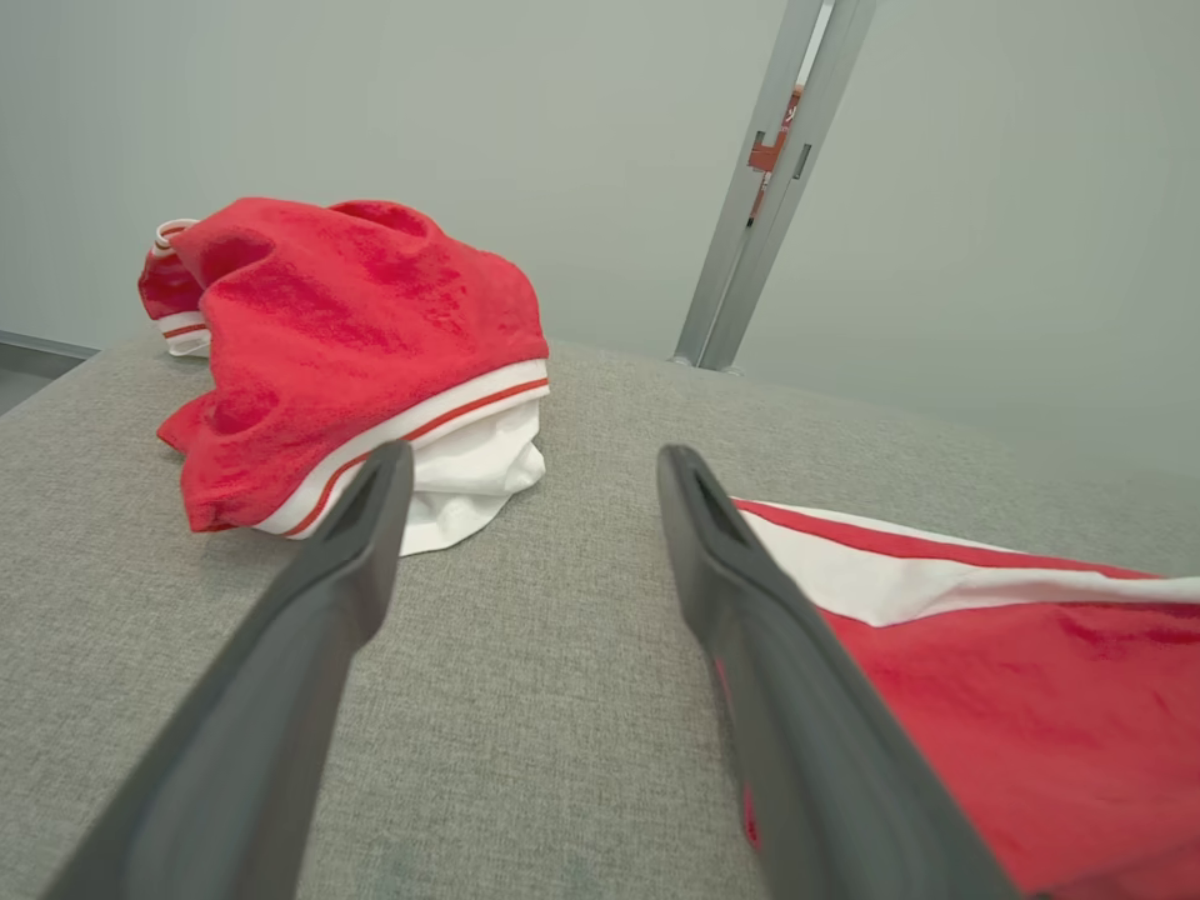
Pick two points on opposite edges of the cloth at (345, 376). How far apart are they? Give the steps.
Real span ≈ 14.2 cm
Edges: (213, 374), (548, 381)
Apparent span = √((548 - 213)² + (381 - 374)²) = 335 px
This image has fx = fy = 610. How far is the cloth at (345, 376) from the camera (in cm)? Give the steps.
Distance from the camera = focal length · real span / apparent span = 610 · 14.2 / 335 = 25.9 cm
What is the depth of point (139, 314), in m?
0.82
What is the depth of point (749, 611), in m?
0.07
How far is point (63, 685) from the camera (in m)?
0.19
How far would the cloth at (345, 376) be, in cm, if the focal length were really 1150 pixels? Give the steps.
Distance from the camera = focal length · real span / apparent span = 1150 · 14.2 / 335 = 48.7 cm
